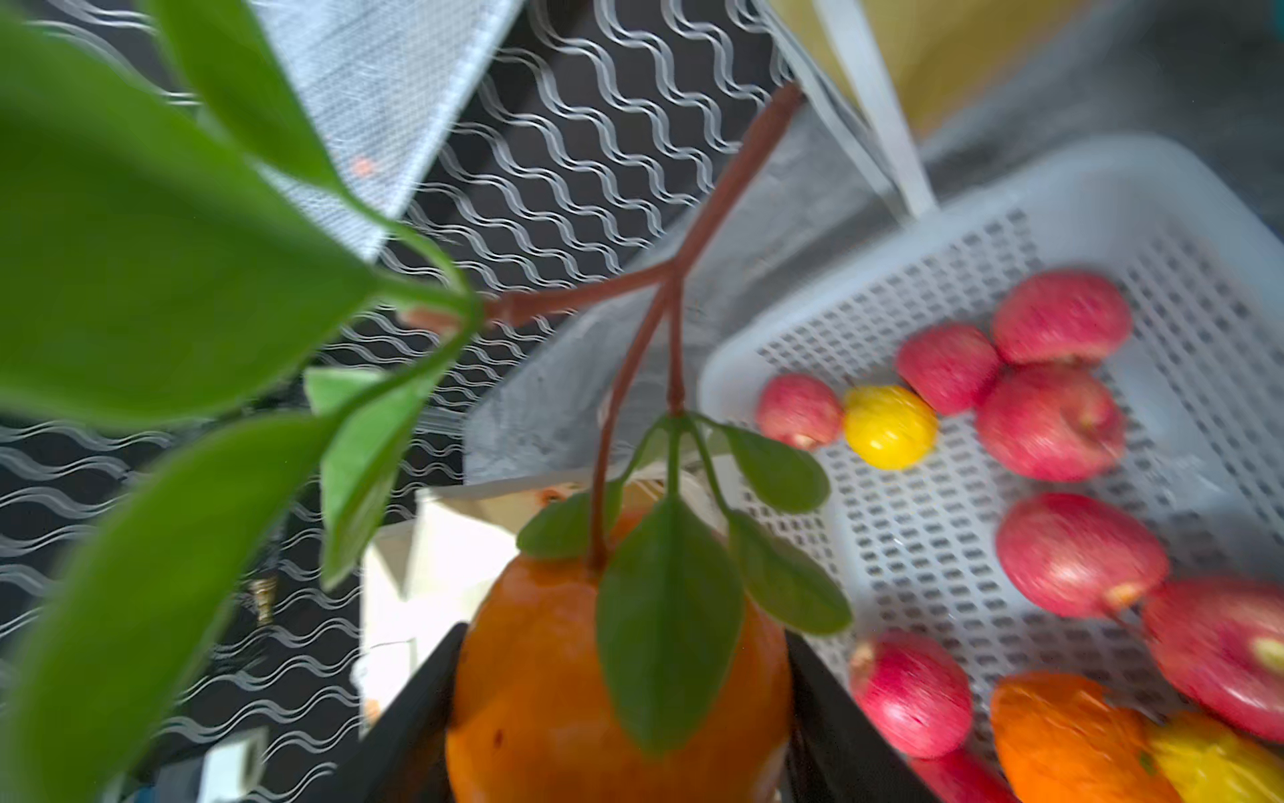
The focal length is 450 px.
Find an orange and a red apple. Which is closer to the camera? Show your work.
Orange: at (1072, 745), depth ≈ 20.7 cm
Red apple: at (1050, 419), depth ≈ 23.2 cm
Comparison: 20.7 < 23.2
Closer: orange
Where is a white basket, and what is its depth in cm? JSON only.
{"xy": [1121, 207], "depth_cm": 22.0}
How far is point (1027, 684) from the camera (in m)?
0.23
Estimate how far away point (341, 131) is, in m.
0.31
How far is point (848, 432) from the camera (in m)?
0.32
